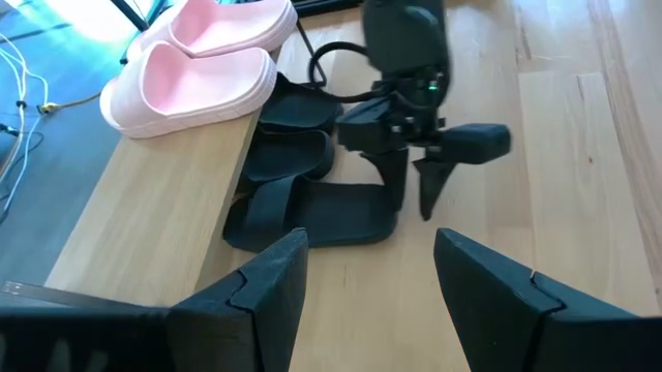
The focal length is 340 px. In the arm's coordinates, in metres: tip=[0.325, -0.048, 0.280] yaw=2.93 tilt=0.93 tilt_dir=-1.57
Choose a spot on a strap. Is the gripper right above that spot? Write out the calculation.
Strap: at (267, 210)
Spot straight below the gripper: (419, 346)
Offset right in the picture ≈ -0.185 m
Offset up in the picture ≈ 0.178 m
Picture right, in the arm's axes = (cos(yaw), sin(yaw)) = (cos(2.93), sin(2.93)) = (-0.978, 0.210)
Picture up, in the arm's axes = (-sin(yaw), cos(yaw)) = (-0.210, -0.978)
Move = offset right × picture right + offset up × picture up = -0.185 × (-0.978, 0.210) + 0.178 × (-0.210, -0.978) = (0.144, -0.213) m
Target = tip + move = (0.325, -0.048) + (0.144, -0.213) = (0.469, -0.261) m
Distance to move = √(0.144² + (-0.213)²) = 0.257 m
Lined up (within 0.02 m)? 0.257 ≥ 0.02, so no
